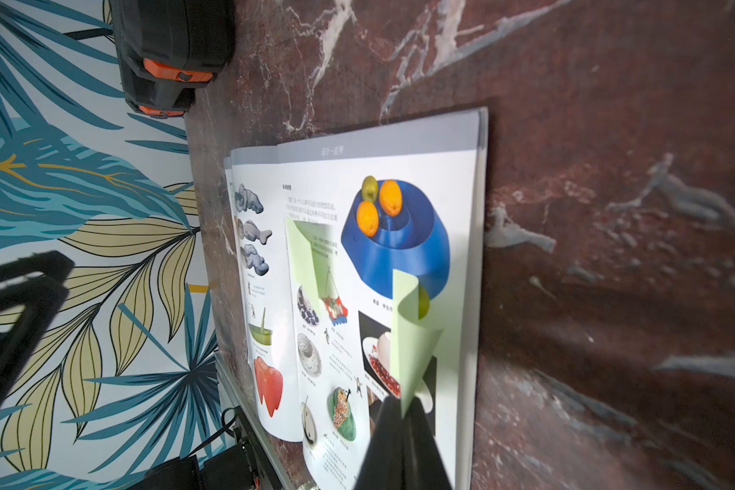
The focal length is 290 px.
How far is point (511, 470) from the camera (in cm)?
11.0
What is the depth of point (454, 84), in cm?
10.5
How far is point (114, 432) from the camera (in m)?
0.565
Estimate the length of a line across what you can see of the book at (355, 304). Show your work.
Physical size ~ 13.5 cm
Edge pixels: (355, 130), (355, 481)
Size in the image = 481 - 130 = 351 px
